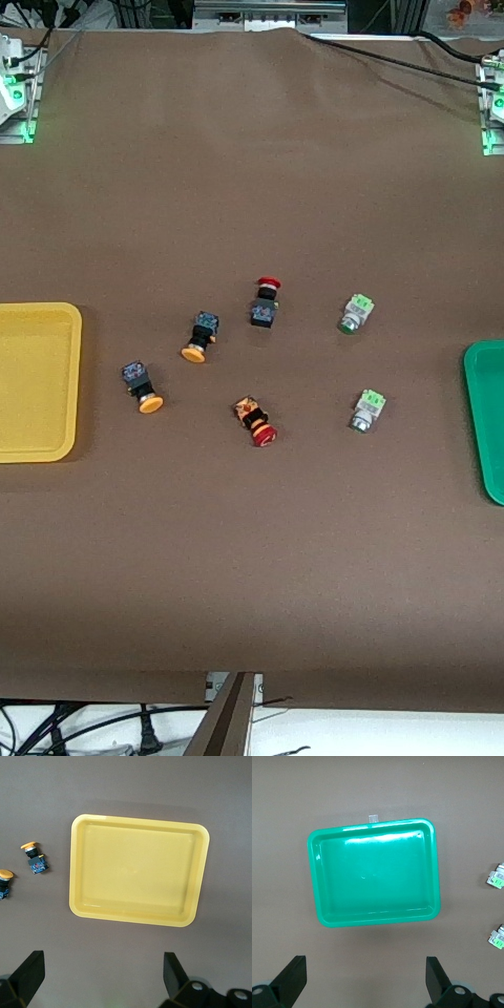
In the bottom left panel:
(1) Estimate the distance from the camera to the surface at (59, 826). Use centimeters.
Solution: 51.7 cm
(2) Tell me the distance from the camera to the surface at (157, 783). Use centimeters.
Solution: 48.8 cm
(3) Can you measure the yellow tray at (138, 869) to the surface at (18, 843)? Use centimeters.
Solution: 32.8 cm
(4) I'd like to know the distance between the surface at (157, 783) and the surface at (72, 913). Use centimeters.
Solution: 40.4 cm
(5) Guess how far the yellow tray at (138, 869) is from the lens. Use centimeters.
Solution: 53.6 cm
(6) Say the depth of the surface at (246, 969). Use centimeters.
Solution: 59.4 cm
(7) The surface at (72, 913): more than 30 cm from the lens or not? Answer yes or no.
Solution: yes
